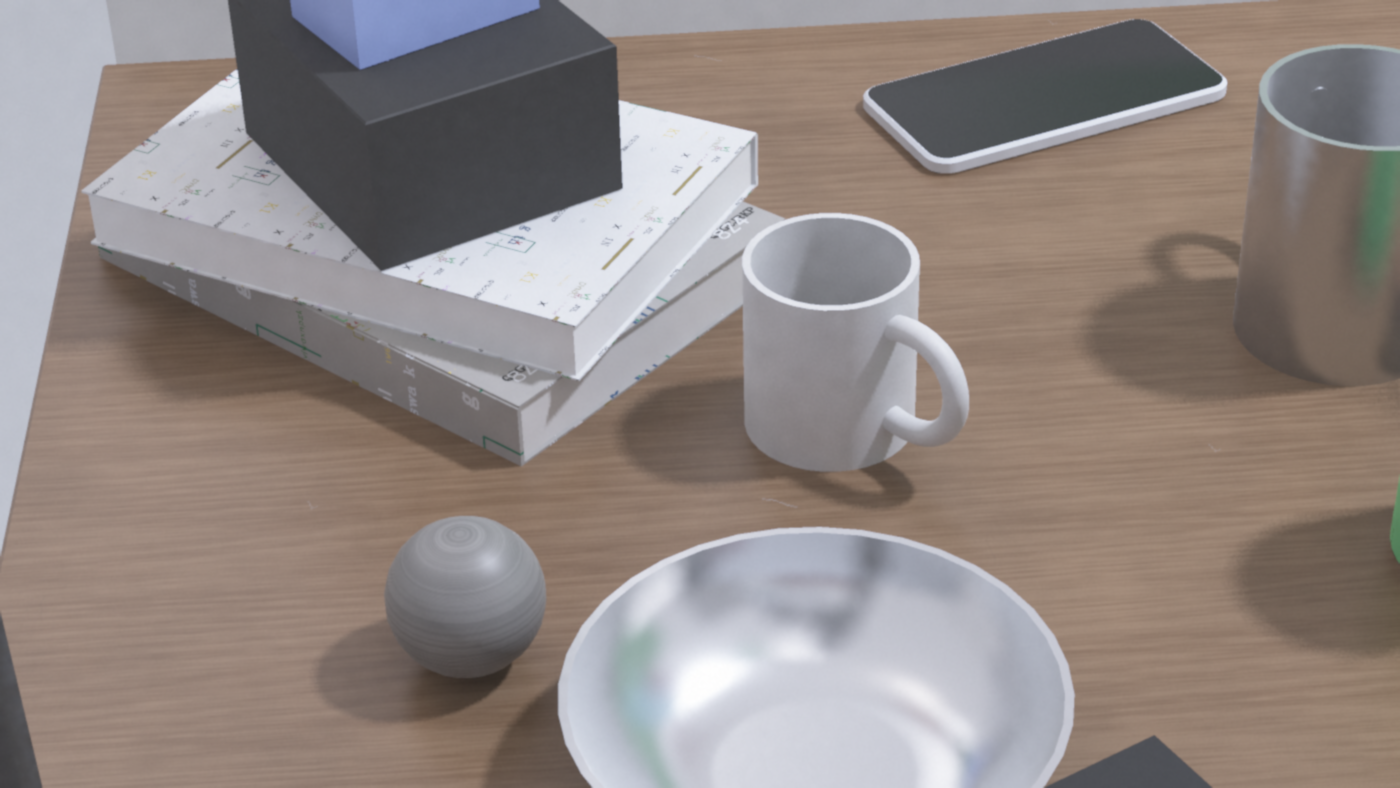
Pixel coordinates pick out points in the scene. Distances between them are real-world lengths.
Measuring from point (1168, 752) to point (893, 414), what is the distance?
23.4cm

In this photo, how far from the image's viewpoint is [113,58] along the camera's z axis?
3242mm

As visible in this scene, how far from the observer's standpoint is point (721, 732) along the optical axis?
36.38 inches

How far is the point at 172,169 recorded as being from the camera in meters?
1.134

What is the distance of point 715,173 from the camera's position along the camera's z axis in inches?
44.19

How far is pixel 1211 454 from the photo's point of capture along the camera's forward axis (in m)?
1.051

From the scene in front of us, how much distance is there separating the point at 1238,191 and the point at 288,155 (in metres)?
0.417

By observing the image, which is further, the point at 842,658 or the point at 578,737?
the point at 842,658

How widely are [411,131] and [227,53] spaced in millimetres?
422

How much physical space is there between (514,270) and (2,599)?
0.232 m

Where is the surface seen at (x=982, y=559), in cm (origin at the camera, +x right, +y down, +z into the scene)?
(10.4, 6.1, 100.2)

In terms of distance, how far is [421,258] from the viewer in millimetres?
1075

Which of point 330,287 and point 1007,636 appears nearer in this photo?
point 1007,636

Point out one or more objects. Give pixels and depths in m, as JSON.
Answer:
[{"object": "mug", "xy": [843, 355], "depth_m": 1.015}, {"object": "ball", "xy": [465, 596], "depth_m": 0.920}]

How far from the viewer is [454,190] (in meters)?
1.066

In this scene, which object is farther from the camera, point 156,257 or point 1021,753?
point 156,257

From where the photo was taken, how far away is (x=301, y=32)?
3.566 ft

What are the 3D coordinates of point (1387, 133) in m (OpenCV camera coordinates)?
(0.279, -0.106, 1.102)
